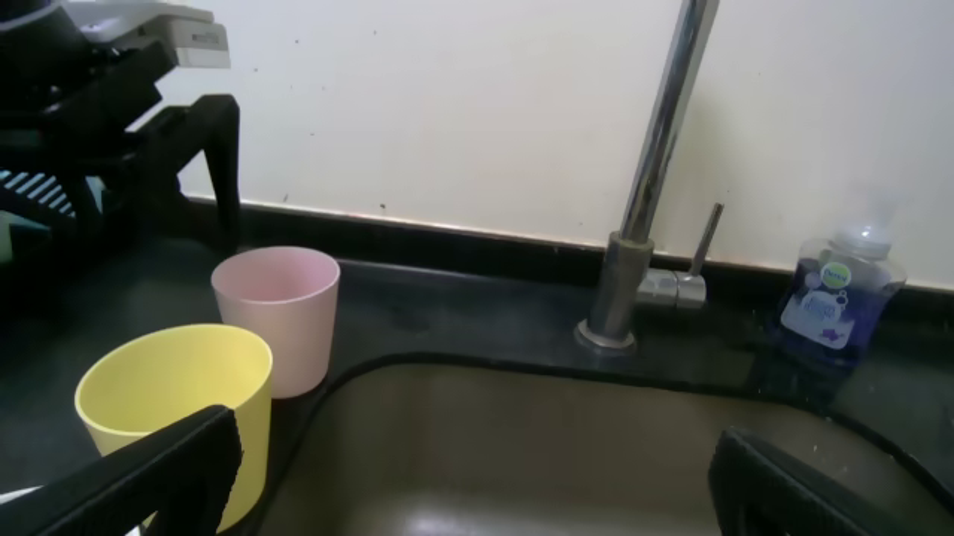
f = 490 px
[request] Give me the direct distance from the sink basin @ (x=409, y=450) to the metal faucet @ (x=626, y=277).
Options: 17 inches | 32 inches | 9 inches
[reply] 9 inches
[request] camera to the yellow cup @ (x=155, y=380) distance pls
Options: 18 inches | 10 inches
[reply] 10 inches
